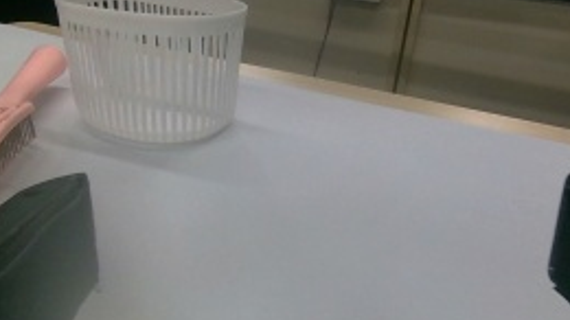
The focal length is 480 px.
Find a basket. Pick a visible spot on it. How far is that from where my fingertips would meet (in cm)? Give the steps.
Where the fingertips would meet: pixel (317, 184), depth ~ 11.2 cm
Basket: pixel (152, 36), depth ~ 29.8 cm
Ahead = object depth - fingertip depth = 29.8 - 11.2 = 18.6 cm
Right of the fingertips ~ -8.9 cm
Down from the fingertips ~ -8.2 cm
Straight-line distance = sqrt(ahead**2 + right**2 + down**2) = sqrt(18.6**2 + (-8.9)**2 + (-8.2)**2) = 22.2 cm
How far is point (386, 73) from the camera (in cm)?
153.9
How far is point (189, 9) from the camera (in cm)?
37.5
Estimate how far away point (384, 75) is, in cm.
154.8
